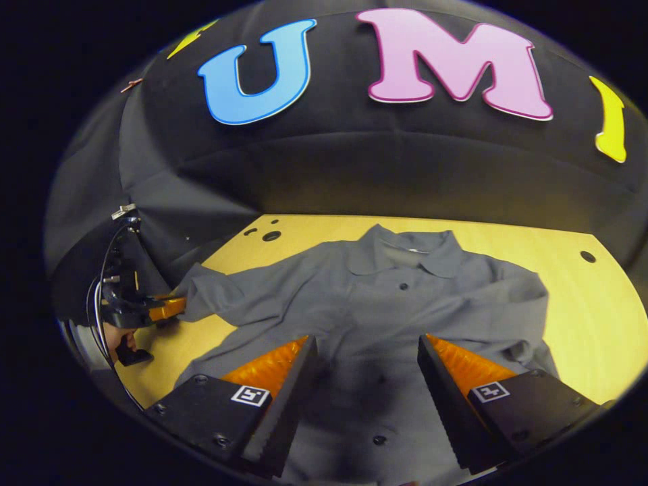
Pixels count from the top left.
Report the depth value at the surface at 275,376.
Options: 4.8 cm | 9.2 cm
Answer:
9.2 cm
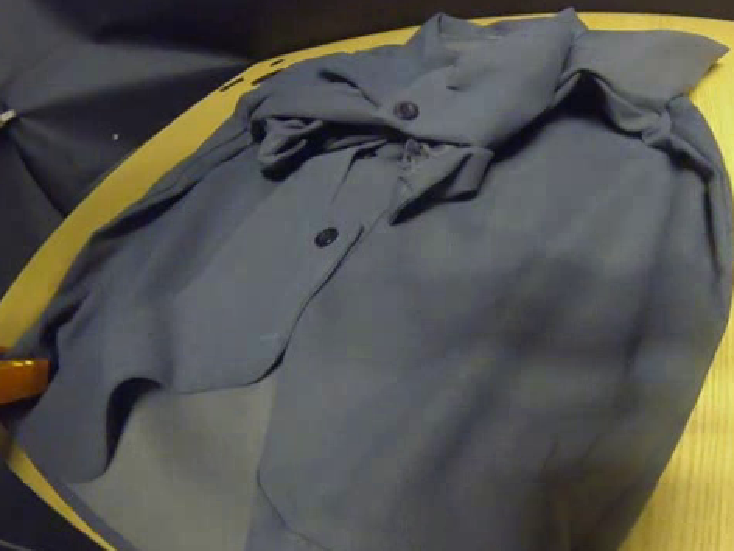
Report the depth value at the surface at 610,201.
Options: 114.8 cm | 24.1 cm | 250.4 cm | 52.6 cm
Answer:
24.1 cm
